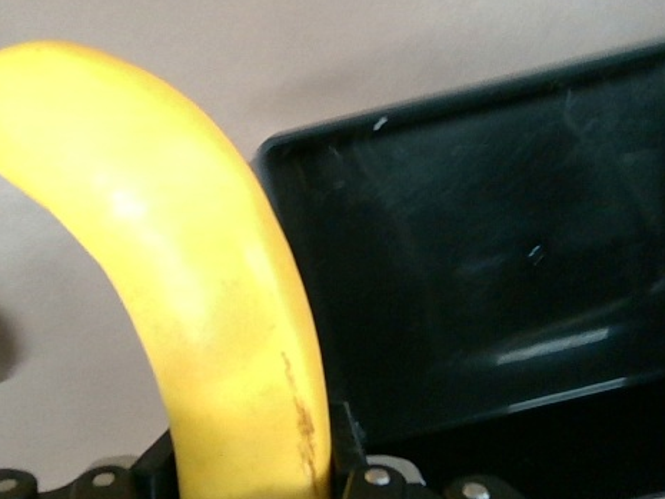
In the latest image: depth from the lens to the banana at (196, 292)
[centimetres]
From the lens, the banana at (196, 292) is about 11.0 cm away.
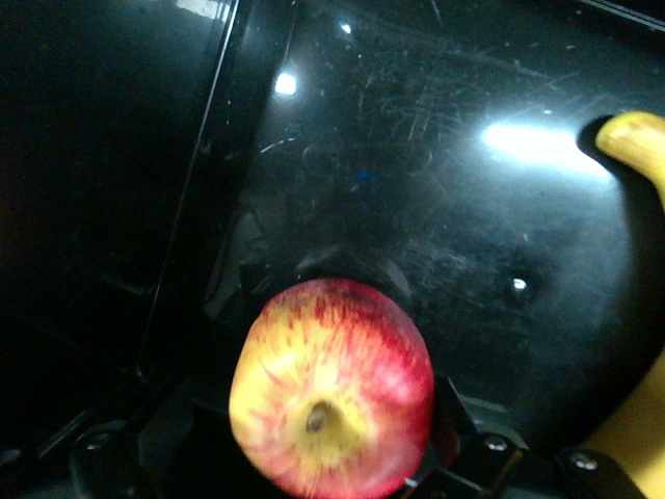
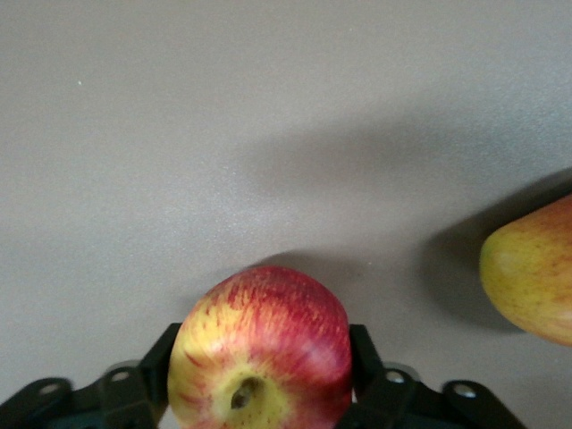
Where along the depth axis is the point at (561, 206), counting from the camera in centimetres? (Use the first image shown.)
The z-distance from the camera to the point at (561, 206) is 37.3 cm.
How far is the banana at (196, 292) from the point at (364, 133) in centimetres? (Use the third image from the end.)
The segment joining the banana at (196, 292) and the point at (364, 133) has a length of 25.9 cm.
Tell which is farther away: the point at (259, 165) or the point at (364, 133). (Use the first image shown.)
Comparing how far the point at (259, 165) and the point at (364, 133) are from the camera, the farther is the point at (364, 133).
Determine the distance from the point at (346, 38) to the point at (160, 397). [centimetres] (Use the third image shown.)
Between the point at (346, 38) and the point at (160, 397), the distance is 16.8 cm.
